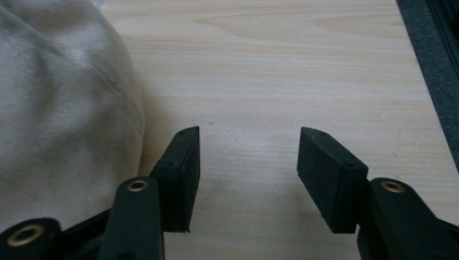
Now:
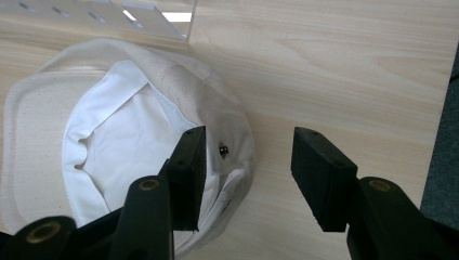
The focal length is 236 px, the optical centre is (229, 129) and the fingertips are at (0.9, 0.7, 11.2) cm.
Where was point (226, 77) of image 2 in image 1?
[134, 62]
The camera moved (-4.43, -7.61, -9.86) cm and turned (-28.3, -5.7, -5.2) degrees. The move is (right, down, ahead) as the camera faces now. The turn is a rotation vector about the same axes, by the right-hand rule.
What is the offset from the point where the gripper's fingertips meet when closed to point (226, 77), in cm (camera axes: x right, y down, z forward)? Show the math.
Match in image 1: (134, 62)
Lens distortion: small
Without the rotation = (134, 62) rotated by (28.3, 5.7, 5.2) degrees = (148, -105)
Disparity in y = -105 - 77 = -182 px
Pixels from centre = -105 - 129 = -234 px
Depth = (focal length * move down - pixels from centre * move ahead) / disparity = (236 * (-7.61) - (-234) * (-9.86)) / (-182) = (-1795.96 - 2307.24) / (-182) = -4103.2 / (-182) = 22.5 cm
Right of the camera = (x - centre x) * depth / focal length = (226 - 229) * 22.5 / 236 = -0.3 cm
Down from the camera = (y - centre y) * depth / focal length = (77 - 129) * 22.5 / 236 = -5.0 cm
From the fingertips = (right, down, depth) - fingertips = (-0.3, -5.0, 22.5) - (0.9, 0.7, 11.2) = (-1.2, -5.7, 11.3) cm
Between the fingers? no
